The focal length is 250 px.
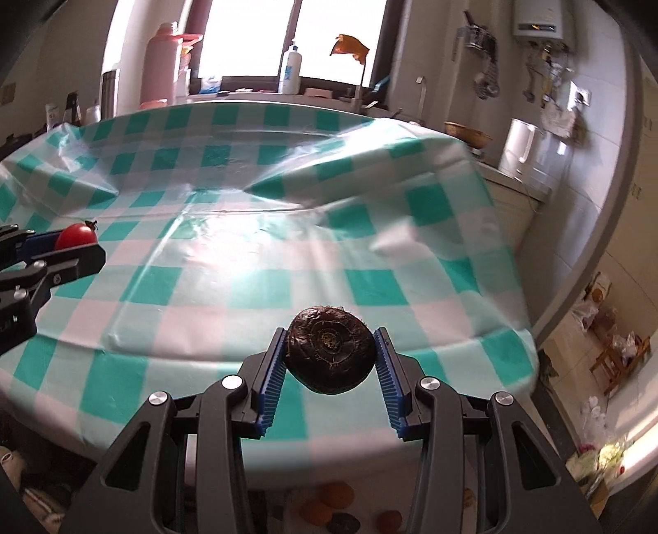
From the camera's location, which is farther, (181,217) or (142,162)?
(142,162)

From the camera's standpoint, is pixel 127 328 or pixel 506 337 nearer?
pixel 127 328

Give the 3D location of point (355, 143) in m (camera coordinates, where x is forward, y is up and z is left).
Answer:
(0.409, 0.230, -0.046)

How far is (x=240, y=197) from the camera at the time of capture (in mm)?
389

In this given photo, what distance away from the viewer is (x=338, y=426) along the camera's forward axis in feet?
0.447

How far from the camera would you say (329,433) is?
0.432 feet

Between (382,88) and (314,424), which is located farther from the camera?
(382,88)

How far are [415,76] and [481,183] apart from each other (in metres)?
1.062

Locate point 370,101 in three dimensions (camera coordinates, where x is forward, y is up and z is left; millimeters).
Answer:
(961, 784, -183)

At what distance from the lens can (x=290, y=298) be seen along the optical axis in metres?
0.222

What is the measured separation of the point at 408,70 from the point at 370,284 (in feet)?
4.065

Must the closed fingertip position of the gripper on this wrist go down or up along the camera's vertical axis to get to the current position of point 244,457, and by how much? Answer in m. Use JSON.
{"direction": "down", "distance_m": 0.069}

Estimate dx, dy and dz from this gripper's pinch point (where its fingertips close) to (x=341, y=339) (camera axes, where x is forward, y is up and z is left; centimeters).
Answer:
(-1.9, 0.6, -0.4)

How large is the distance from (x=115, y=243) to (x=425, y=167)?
0.438m

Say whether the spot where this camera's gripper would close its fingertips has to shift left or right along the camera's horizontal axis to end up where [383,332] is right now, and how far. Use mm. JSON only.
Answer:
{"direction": "right", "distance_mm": 24}

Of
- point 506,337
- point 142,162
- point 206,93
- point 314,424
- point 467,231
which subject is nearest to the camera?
point 314,424

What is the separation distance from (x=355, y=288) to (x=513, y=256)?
0.214 metres

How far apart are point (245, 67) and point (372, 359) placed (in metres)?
1.365

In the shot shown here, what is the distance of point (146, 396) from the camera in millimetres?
119

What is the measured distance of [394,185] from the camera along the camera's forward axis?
336mm

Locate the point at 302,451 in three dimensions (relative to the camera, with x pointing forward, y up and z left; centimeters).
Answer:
(12.0, -10.4, 1.7)

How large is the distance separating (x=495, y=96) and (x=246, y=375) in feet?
4.529

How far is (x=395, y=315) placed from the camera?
0.735 feet

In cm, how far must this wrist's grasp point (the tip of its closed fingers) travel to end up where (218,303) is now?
12.1

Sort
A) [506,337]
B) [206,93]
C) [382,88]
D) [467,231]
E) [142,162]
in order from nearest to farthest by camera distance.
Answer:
[506,337] → [467,231] → [142,162] → [206,93] → [382,88]

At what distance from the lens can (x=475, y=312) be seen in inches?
9.03

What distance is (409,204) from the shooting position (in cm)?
32.8
